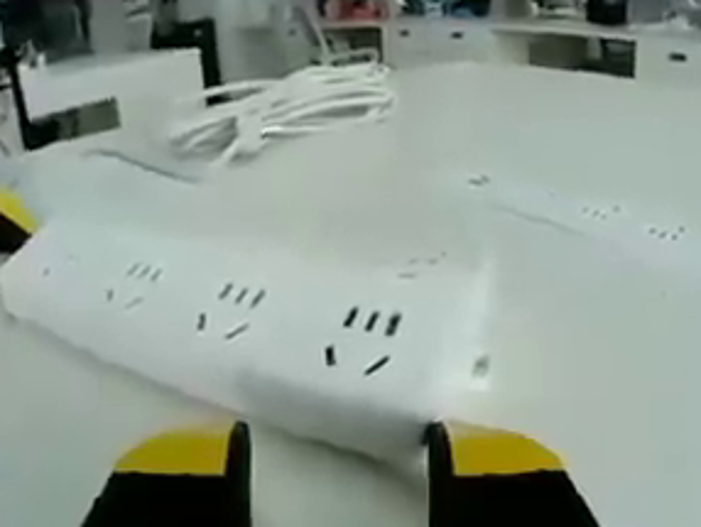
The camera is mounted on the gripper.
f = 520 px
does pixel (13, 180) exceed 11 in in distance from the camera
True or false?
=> true
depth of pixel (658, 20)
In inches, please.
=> 87.7 in
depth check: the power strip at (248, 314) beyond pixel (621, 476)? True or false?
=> true
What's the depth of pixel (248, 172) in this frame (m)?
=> 0.374 m
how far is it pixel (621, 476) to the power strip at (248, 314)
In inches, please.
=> 4.8 in
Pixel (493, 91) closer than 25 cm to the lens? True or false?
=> false
